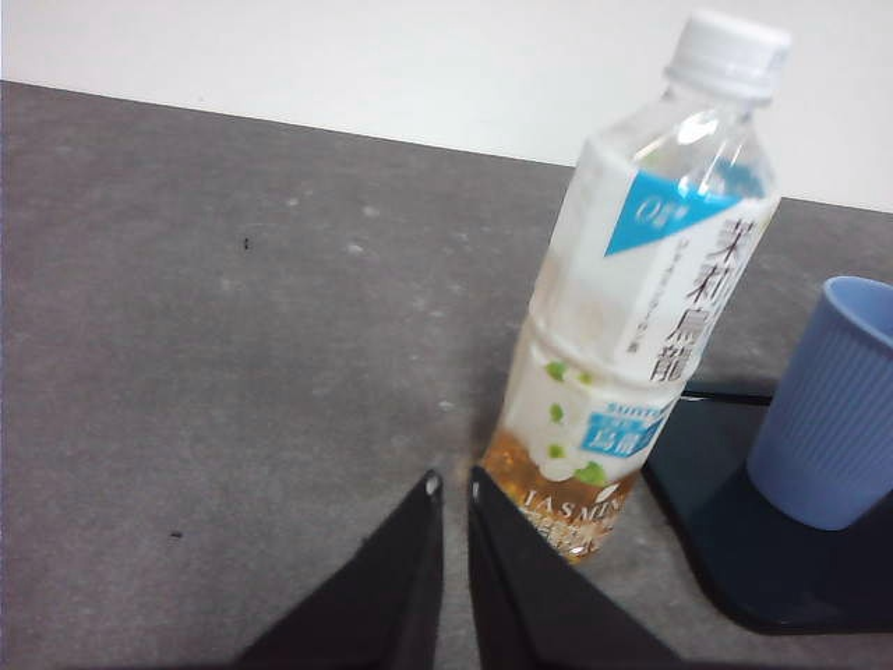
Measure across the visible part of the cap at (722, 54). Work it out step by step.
True size ≈ 3.0 cm
Edges: (678, 41), (779, 71)
Apparent size = sqrt((779 - 678)^2 + (71 - 41)^2) = 105 px
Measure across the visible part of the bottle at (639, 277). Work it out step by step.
True size ≈ 6.0 cm
Edges: (553, 234), (716, 316)
Apparent size = sqrt((716 - 553)^2 + (316 - 234)^2) = 182 px
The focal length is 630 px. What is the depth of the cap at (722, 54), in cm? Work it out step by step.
Depth = focal length * true size / apparent size = 630 * 3.0 / 105 = 18.0 cm
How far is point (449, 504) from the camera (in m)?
0.289
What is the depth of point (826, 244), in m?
0.717
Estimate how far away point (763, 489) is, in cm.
33.1
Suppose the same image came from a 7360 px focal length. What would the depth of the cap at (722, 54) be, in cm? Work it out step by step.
Depth = focal length * true size / apparent size = 7360 * 3.0 / 105 = 210.3 cm
